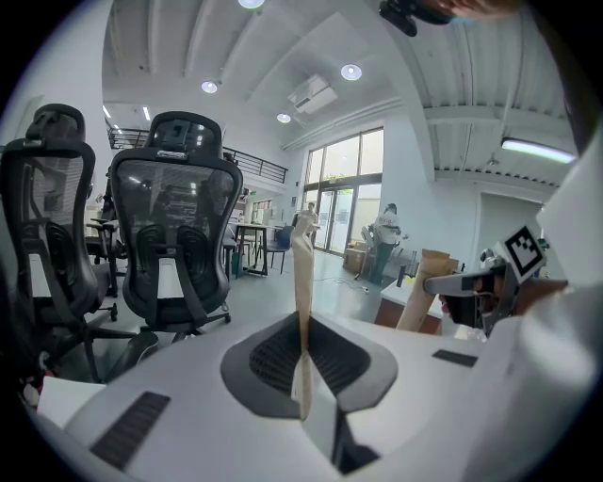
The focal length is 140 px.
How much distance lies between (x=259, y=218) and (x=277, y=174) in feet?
7.139

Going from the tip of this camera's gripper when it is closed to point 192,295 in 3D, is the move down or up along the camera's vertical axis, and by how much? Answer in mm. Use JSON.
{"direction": "down", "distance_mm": 157}

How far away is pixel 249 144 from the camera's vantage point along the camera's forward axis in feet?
15.995

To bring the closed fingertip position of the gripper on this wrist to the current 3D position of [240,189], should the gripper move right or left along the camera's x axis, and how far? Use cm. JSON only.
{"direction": "left", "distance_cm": 25.1}

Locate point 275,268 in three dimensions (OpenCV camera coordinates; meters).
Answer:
(-0.477, 0.483, 2.559)

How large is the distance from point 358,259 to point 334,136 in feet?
14.961

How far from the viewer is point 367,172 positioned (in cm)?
383.1

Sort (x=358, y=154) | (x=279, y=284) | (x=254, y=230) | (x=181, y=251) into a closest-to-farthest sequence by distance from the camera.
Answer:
(x=181, y=251) → (x=279, y=284) → (x=254, y=230) → (x=358, y=154)

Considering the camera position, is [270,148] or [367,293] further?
[270,148]

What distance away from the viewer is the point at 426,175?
7.716 feet

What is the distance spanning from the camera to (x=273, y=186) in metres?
6.073

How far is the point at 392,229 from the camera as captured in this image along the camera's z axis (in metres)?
2.290

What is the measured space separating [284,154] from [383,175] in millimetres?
4565

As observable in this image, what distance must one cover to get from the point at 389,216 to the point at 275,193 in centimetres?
520.4

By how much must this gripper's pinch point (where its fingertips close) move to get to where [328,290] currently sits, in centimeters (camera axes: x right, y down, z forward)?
(38.4, 65.2, 189.8)

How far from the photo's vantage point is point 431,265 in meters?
0.181

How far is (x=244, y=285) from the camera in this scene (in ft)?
5.512

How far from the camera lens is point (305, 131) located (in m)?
4.877

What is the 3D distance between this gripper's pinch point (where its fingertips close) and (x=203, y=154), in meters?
0.571

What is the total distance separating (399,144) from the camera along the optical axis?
9.437 feet

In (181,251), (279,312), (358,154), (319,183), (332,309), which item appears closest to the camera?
(181,251)

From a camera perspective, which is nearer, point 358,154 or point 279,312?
point 279,312

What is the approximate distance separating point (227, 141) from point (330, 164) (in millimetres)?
4020

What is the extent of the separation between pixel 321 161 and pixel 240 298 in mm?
5506

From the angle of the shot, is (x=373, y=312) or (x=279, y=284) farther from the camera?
(x=279, y=284)

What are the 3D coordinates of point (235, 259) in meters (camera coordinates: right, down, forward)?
(-0.928, 0.236, 1.873)

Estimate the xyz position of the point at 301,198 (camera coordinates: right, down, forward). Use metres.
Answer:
(-0.024, -1.818, 5.654)
